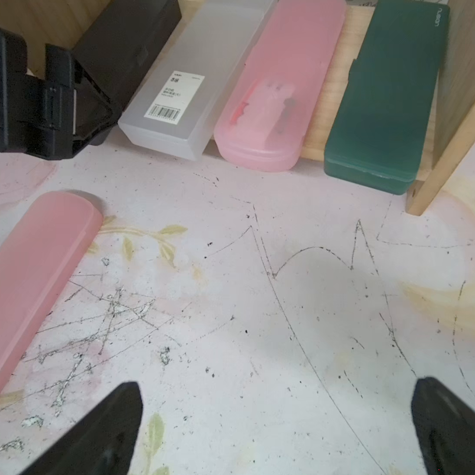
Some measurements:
The distance from the camera to the labelled frosted case at (169, 118) is 24.1cm.
From the hand's current position, the labelled frosted case at (169, 118) is to the left.
In the wrist camera image, the vertical offset of the labelled frosted case at (169, 118) from the gripper's pointing line is 5.7cm up.
Along the gripper's own axes, the dark green case at (377, 134) is offset from the fingertips by 7.7cm to the right, 4.9cm up and 16.5cm forward.
